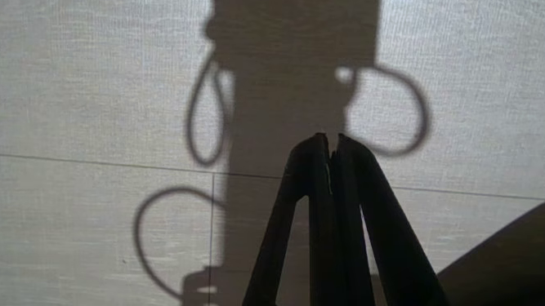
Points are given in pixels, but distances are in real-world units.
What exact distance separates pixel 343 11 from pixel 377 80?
0.061 meters

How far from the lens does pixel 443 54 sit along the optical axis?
42.5cm

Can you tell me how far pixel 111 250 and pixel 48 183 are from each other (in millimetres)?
83

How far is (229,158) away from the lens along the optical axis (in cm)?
46.0

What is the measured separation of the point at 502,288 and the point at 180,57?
1.193 ft

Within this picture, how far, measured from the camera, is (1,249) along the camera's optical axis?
0.500 meters

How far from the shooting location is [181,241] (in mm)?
488

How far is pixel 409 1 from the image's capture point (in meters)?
0.413

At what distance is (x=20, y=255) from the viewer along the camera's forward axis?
1.645 feet

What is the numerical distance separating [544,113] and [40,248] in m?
0.464

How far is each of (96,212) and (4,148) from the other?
0.095m

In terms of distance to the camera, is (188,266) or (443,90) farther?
(188,266)

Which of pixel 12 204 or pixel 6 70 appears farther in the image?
pixel 12 204

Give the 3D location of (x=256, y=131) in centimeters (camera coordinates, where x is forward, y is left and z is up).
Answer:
(45.2, 1.3, 1.8)

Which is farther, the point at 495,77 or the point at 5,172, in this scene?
the point at 5,172

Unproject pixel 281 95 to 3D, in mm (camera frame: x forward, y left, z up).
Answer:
(440, -8, 47)

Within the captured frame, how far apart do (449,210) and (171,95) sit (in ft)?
0.862

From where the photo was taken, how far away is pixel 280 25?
1.384 feet

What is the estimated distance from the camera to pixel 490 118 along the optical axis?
0.442 meters

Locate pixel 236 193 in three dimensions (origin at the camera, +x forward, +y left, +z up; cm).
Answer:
(47.1, 3.2, -3.6)

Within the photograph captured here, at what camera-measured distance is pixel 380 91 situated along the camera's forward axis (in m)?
0.437
